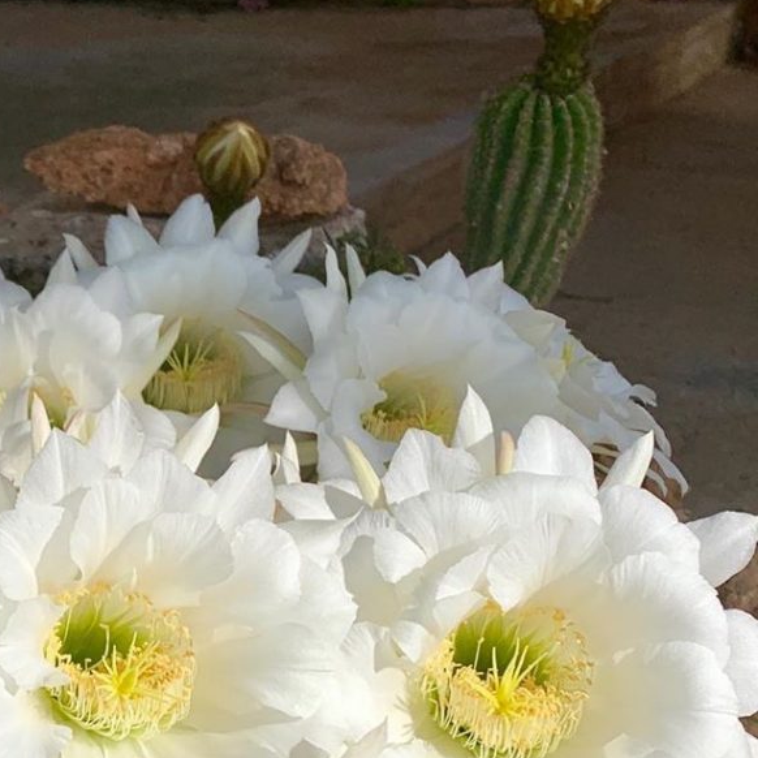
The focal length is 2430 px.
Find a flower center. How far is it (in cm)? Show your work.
Location: (509, 683)
Edge pixels: (429, 709), (589, 659)
Size in pixels = √((589 − 429)² + (709 − 659)²) = 168 px
True size ≈ 5.7 cm
Depth = focal length × true size / size in pixels = 2430 × 5.7 / 168 = 82.4 cm
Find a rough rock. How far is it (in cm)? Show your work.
Location: (177, 173)
Edge pixels: (25, 163), (345, 184)
Size in pixels = √((345 − 25)² + (184 − 163)²) = 321 px
True size ≈ 24.4 cm
Depth = focal length × true size / size in pixels = 2430 × 24.4 / 321 = 184.7 cm
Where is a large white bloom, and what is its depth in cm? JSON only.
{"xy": [138, 640], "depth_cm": 81.1}
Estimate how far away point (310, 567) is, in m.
0.791
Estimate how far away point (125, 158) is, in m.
1.852
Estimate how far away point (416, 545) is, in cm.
81.2
